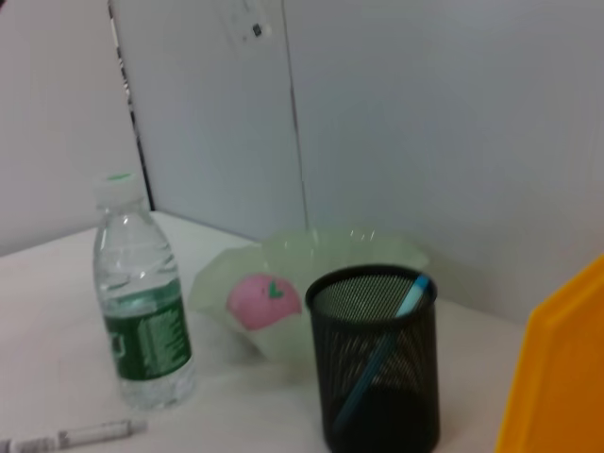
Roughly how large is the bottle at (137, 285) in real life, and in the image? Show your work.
True size ≈ 18.0 cm
Edge pixels: (118, 174), (159, 407)
Apparent size = sqrt((159 - 118)^2 + (407 - 174)^2) = 237 px
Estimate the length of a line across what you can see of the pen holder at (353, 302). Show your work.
True size ≈ 7.5 cm
Edge pixels: (317, 360), (436, 358)
Apparent size = sqrt((436 - 317)^2 + (360 - 358)^2) = 119 px
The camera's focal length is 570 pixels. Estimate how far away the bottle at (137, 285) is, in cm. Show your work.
Depth = focal length * true size / apparent size = 570 * 18.0 / 237 = 43.3 cm
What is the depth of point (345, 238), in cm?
60.9
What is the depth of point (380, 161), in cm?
57.2
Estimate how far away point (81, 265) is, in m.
0.77
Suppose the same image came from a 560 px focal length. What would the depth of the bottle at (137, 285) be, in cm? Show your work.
Depth = focal length * true size / apparent size = 560 * 18.0 / 237 = 42.5 cm
